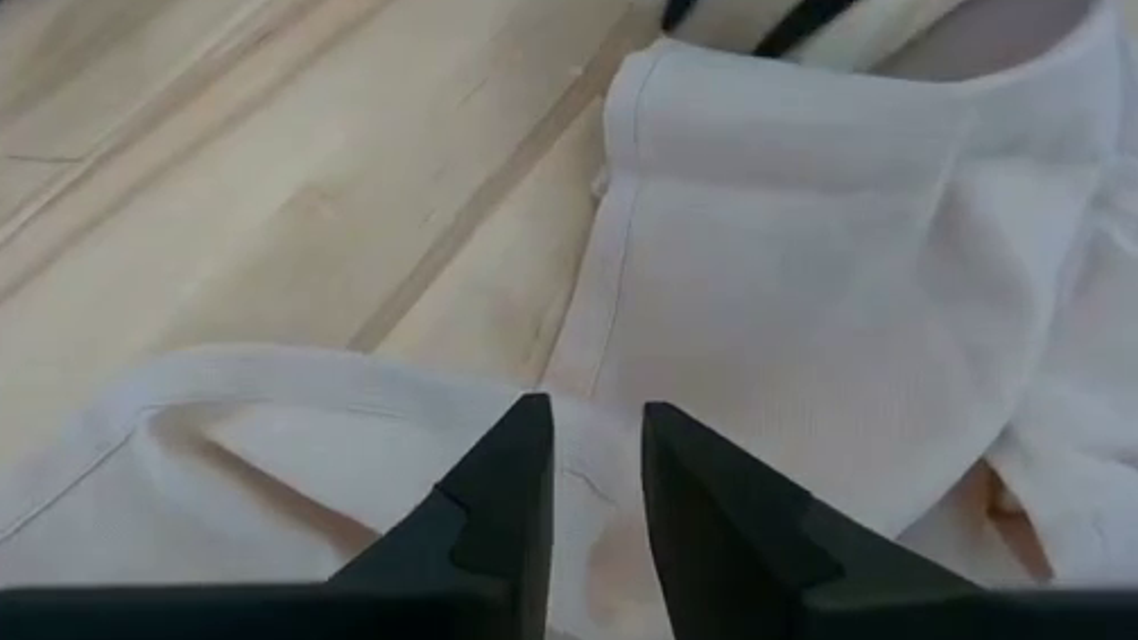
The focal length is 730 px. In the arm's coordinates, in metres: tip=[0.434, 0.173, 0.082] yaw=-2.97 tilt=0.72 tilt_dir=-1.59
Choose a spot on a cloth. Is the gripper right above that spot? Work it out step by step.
Cloth: at (840, 326)
Where the gripper would land: (517, 483)
Offset right in the image ≈ 0.070 m
Offset up in the image ≈ 0.033 m
Image right, in the arm's axes = (cos(yaw), sin(yaw)) = (cos(-2.97), sin(-2.97)) = (-0.985, -0.171)
Image up, in the arm's axes = (-sin(yaw), cos(yaw)) = (0.171, -0.985)
Move = offset right * image right + offset up * image up = 0.070 * (-0.985, -0.171) + 0.033 * (0.171, -0.985) = (-0.063, -0.044) m
Goal = tip + move = (0.434, 0.173) + (-0.063, -0.044) = (0.371, 0.129) m
Distance to move = sqrt((-0.063)^2 + (-0.044)^2) = 0.077 m
Lined up (within 0.02 m)? 0.077 >= 0.02, so no
